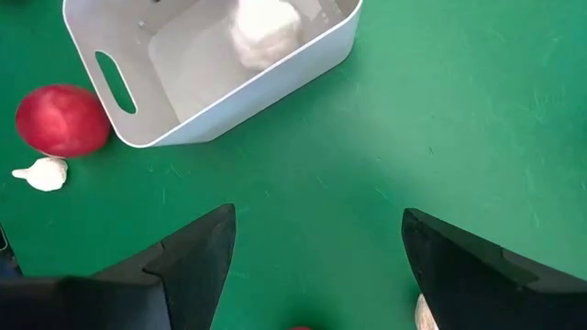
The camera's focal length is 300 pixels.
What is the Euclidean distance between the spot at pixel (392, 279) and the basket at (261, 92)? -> 184 millimetres
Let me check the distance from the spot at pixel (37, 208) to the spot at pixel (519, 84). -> 483 millimetres
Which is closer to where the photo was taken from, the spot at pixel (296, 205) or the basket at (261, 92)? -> The basket at (261, 92)
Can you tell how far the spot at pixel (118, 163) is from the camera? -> 306 millimetres
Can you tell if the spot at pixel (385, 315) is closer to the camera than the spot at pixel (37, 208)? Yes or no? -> Yes
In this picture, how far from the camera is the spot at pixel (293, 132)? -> 265 millimetres
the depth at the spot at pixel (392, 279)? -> 247 millimetres
